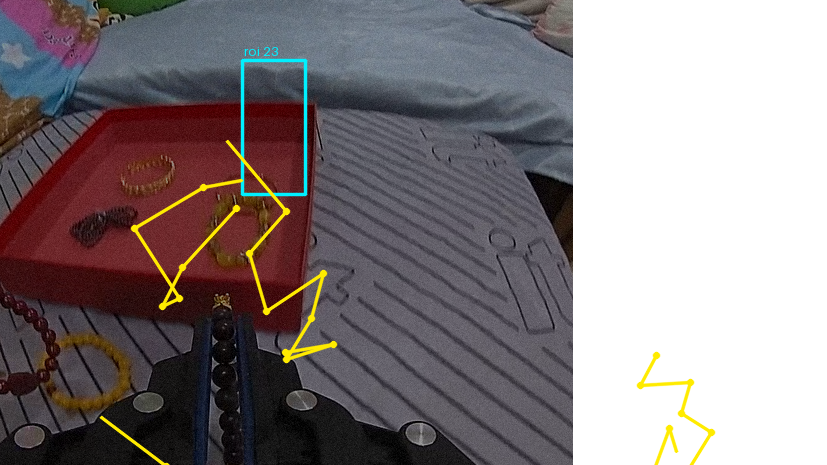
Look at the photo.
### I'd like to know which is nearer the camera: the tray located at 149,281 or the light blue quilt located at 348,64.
tray

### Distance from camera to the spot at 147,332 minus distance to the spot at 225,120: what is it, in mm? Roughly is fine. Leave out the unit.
-158

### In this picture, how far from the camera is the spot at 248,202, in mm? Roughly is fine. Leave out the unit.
326

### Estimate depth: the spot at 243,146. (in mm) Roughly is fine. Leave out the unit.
403

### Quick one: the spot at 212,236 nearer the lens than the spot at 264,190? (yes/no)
Yes.

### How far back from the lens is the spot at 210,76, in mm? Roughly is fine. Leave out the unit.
524

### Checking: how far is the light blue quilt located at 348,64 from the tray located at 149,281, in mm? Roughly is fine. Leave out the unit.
449

